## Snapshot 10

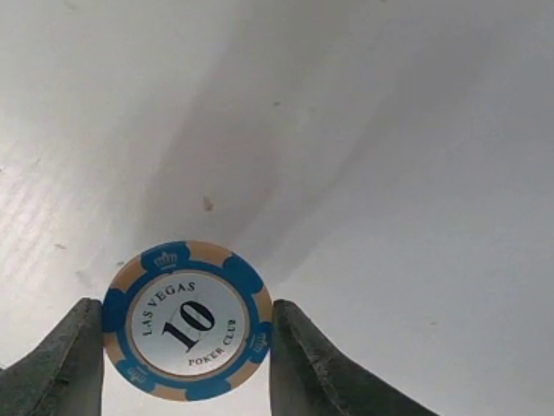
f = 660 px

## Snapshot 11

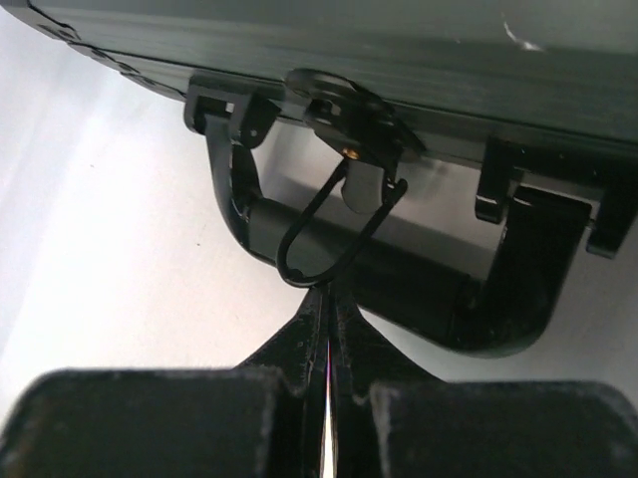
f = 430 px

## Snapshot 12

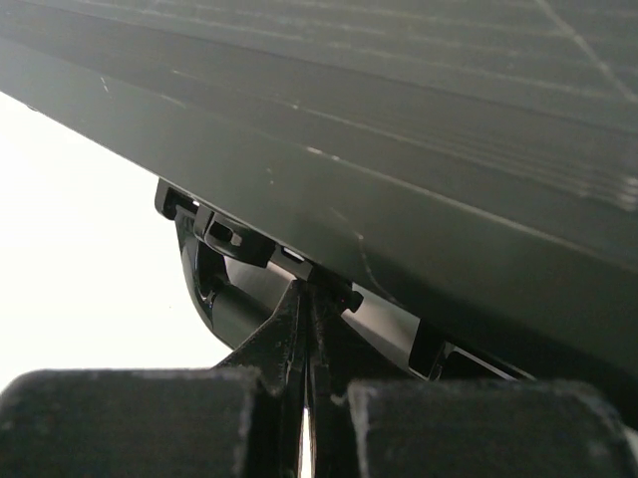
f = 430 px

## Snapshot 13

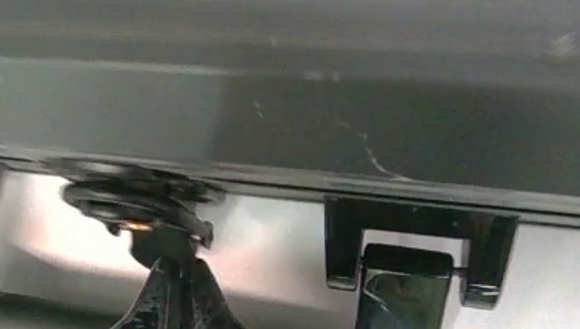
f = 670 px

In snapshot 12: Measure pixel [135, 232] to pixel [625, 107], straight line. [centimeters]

23.8 centimeters

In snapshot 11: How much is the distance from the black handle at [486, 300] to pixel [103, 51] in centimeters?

18.1 centimeters

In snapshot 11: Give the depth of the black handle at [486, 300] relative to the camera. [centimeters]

12.2 centimeters

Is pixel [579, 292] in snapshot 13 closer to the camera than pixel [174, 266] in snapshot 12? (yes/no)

yes

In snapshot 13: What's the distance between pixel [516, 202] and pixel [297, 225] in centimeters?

9.0 centimeters

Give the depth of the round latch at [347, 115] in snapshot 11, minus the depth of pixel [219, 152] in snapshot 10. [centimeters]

-4.3 centimeters

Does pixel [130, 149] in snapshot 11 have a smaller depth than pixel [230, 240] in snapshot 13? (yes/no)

no

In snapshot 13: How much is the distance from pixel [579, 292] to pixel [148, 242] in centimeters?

10.6 centimeters

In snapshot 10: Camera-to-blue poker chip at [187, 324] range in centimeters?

14.5 centimeters

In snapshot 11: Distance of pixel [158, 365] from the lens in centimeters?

21.8 centimeters

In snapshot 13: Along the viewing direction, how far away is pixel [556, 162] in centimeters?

8.7 centimeters

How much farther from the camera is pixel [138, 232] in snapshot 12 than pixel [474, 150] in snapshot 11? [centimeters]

12.3 centimeters

